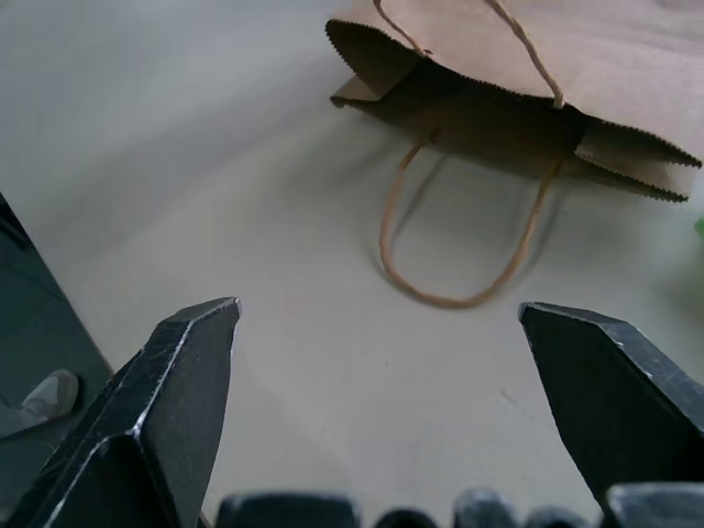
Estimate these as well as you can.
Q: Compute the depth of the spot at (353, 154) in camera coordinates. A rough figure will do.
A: ~10 inches
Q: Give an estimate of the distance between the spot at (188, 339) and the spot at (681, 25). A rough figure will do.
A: ~12 inches
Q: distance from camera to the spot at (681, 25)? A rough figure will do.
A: ~10 inches
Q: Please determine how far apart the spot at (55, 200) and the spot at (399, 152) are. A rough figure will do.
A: ~9 inches
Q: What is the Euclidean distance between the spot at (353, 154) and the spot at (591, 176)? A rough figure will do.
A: ~5 inches
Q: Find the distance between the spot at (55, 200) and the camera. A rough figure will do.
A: ~11 inches
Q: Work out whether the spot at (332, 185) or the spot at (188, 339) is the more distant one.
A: The spot at (332, 185)
